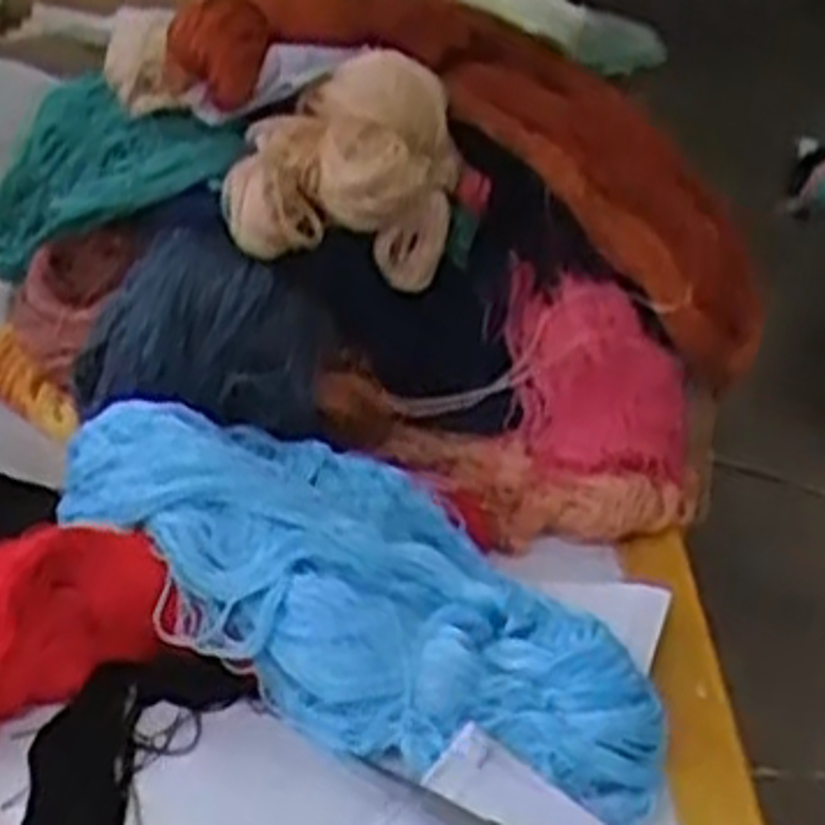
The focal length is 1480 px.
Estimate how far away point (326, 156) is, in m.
0.935
